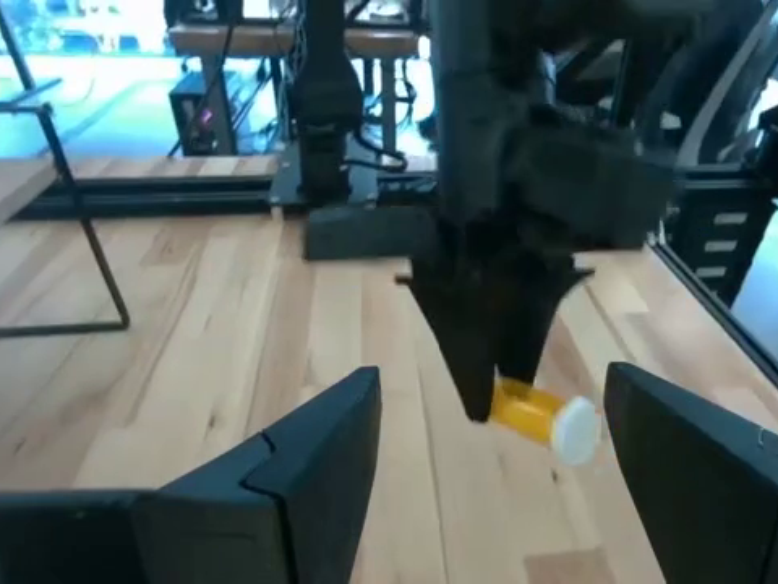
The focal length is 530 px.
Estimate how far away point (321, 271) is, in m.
0.526
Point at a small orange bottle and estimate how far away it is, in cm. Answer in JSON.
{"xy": [559, 422], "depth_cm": 22.4}
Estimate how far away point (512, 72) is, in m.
0.207
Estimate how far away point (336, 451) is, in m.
0.076
